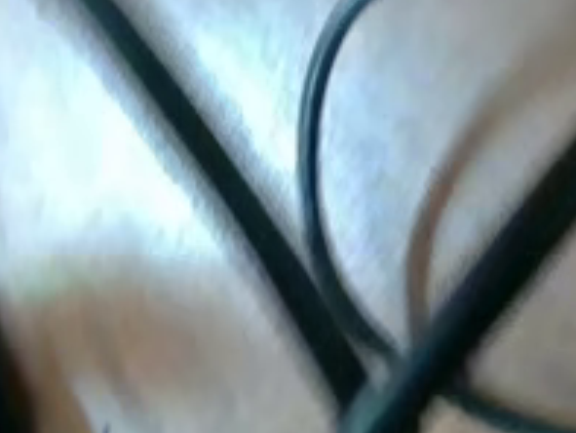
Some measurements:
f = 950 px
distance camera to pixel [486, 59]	9.6 in.
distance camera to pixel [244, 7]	12.3 in.
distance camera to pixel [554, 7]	9.1 in.
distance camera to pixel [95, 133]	14.6 in.
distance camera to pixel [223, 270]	12.3 in.
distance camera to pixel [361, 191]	10.7 in.
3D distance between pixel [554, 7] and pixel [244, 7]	4.5 in.
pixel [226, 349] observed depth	12.1 in.
